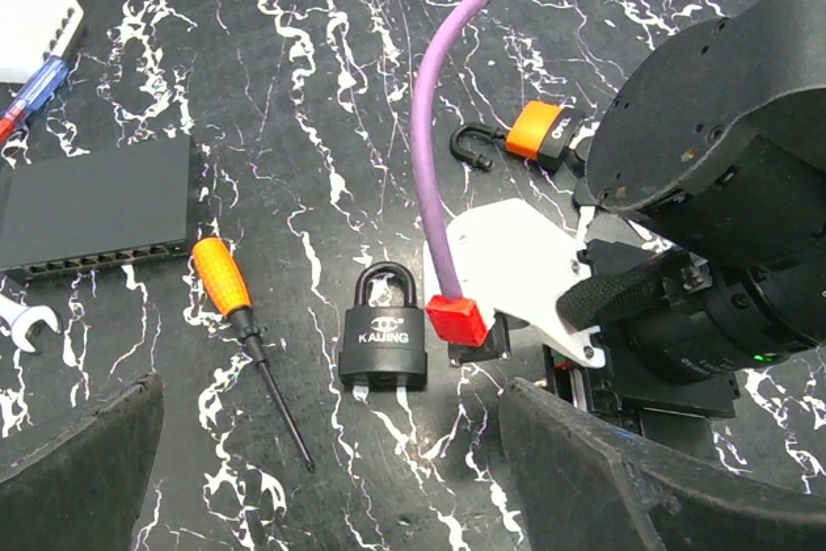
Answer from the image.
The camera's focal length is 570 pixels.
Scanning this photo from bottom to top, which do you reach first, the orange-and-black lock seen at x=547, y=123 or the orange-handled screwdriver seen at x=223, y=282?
the orange-handled screwdriver

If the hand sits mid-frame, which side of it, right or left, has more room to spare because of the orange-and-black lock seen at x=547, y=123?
left

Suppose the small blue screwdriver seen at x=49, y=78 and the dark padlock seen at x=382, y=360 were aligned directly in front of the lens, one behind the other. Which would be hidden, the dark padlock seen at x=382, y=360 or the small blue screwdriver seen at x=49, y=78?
the small blue screwdriver

